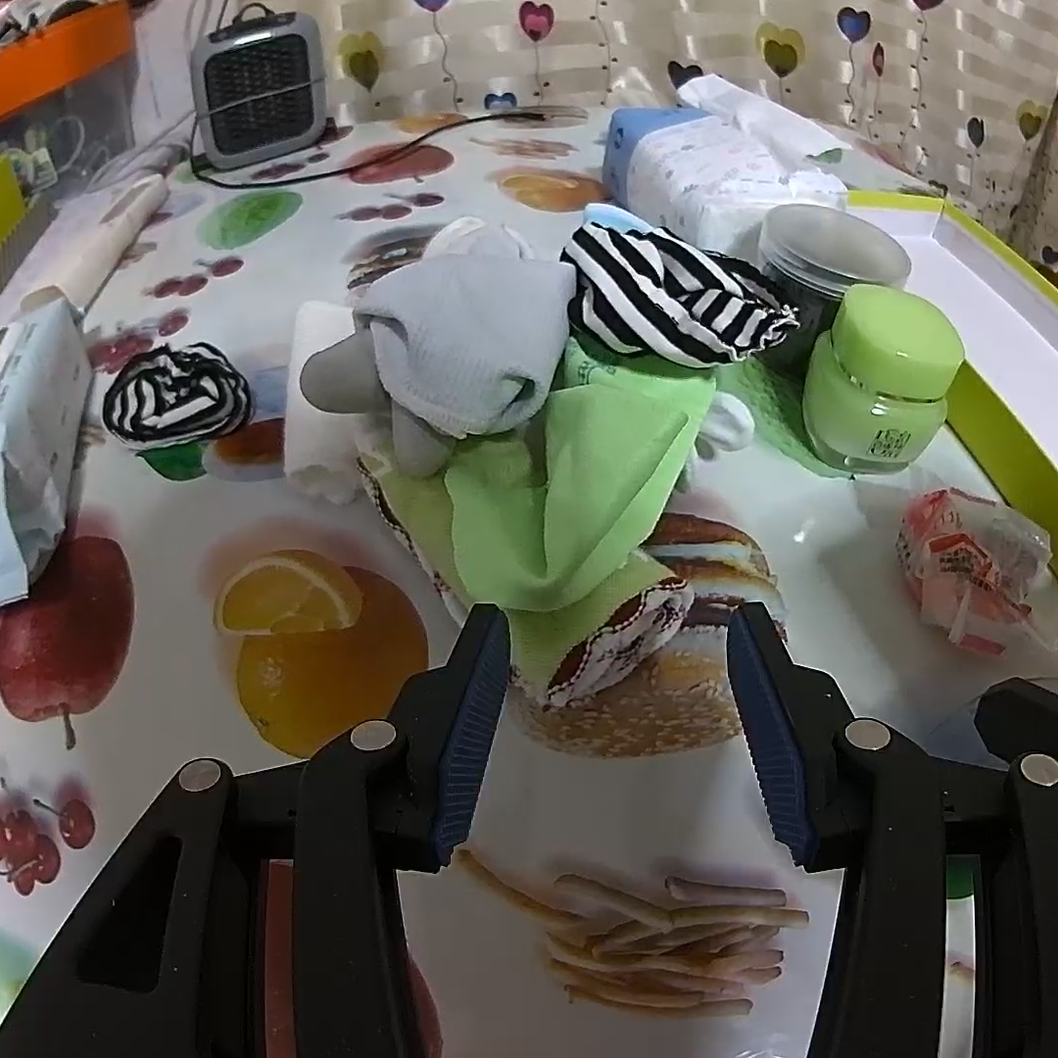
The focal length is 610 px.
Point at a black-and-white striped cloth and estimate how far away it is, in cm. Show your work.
Pixel: (656, 294)
Opposite edges: (578, 280), (797, 320)
Size in the image = sqrt((797 - 578)**2 + (320 - 280)**2) = 223 px
Physical size ~ 7.1 cm
Depth = focal length * physical size / size in the image = 610 * 7.1 / 223 = 19.4 cm
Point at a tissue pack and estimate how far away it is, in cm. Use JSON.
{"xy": [700, 179], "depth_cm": 26.9}
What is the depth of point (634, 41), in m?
0.592
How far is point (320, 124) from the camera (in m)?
0.431
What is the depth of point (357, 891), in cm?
4.9
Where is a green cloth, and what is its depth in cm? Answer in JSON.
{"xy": [553, 502], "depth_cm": 13.5}
